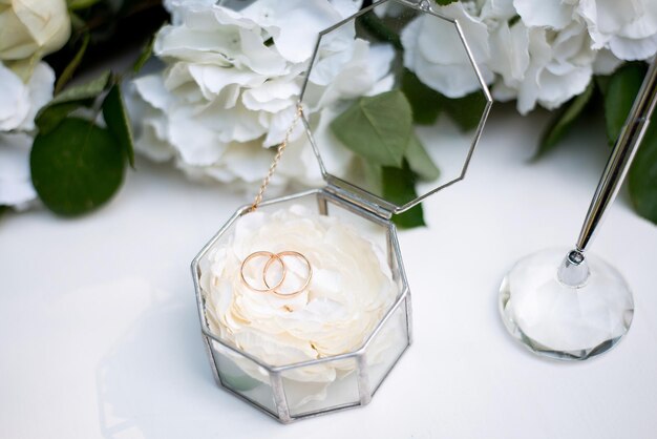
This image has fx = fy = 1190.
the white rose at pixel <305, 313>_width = 0.09 meters
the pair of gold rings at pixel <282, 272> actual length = 0.03 meters
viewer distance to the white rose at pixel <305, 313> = 0.53 meters
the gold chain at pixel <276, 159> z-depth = 0.58 meters
